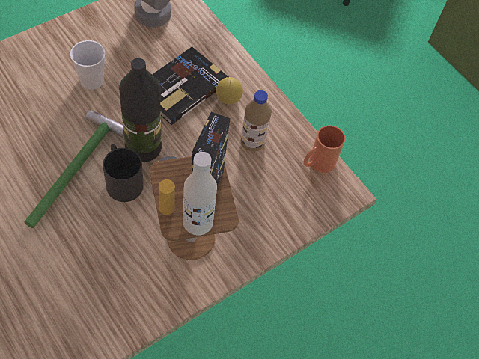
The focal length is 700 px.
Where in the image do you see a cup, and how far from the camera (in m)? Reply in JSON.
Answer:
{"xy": [87, 57], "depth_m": 1.766}

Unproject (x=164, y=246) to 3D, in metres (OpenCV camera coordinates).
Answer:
(-0.169, 0.150, 1.574)

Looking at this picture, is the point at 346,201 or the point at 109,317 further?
the point at 346,201

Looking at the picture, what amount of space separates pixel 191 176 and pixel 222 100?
562 millimetres

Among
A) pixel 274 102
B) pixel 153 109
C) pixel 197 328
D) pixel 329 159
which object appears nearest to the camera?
pixel 153 109

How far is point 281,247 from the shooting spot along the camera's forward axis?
5.239 feet

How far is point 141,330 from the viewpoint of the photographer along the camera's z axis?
1.471m

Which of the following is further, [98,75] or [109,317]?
[98,75]

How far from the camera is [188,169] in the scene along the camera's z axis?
144.7 centimetres

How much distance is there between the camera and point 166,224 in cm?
137.9

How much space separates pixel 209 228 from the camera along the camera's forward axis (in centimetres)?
136.8

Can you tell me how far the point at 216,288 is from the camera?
153.3 cm

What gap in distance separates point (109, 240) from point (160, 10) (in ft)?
2.221

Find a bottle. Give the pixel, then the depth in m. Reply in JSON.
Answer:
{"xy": [141, 111], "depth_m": 1.506}

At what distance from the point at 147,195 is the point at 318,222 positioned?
0.404 meters

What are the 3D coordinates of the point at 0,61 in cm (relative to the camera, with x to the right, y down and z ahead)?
(-61.4, -30.3, 180.1)

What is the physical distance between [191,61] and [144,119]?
0.353 m

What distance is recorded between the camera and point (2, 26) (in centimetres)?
282.3

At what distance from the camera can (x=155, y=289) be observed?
1.521 m
